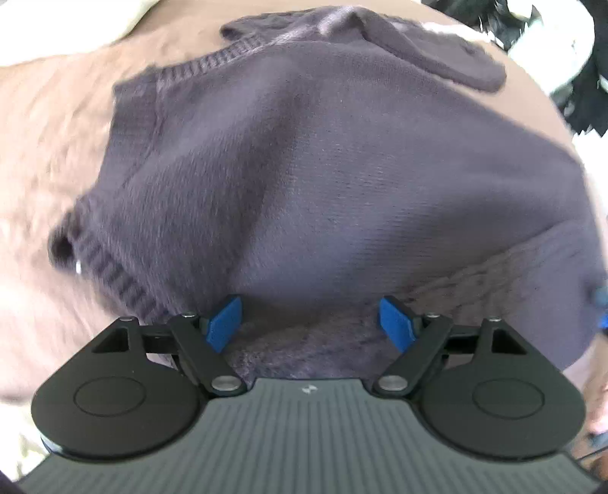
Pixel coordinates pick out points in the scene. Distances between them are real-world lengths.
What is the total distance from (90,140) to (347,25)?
0.28 meters

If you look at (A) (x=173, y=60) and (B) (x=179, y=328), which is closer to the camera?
(B) (x=179, y=328)

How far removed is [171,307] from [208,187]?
7.0cm

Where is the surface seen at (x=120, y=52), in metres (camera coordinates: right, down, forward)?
(-0.200, -0.210, 0.199)

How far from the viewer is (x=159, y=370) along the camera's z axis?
62 millimetres

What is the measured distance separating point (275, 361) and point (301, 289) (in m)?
0.04

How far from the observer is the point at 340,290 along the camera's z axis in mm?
161

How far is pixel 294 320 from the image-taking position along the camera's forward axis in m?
0.16

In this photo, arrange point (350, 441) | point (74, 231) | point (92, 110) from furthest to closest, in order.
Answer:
point (92, 110)
point (74, 231)
point (350, 441)

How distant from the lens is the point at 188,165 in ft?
0.49

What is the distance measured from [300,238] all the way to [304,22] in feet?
0.79

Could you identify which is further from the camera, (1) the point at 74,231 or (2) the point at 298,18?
(2) the point at 298,18

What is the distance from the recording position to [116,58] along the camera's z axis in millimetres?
196

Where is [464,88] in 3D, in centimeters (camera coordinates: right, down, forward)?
(21.1, -21.4, 29.4)

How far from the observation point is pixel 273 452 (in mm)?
44

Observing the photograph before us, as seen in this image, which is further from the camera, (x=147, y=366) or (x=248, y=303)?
(x=248, y=303)

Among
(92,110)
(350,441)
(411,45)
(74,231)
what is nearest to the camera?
(350,441)

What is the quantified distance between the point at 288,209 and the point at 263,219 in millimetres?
16

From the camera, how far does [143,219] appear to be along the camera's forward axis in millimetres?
135

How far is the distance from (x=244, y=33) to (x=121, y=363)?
300 mm

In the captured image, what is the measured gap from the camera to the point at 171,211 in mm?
141

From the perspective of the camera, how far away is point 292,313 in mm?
157

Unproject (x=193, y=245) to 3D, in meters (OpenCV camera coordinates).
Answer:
(-0.061, -0.001, 0.145)
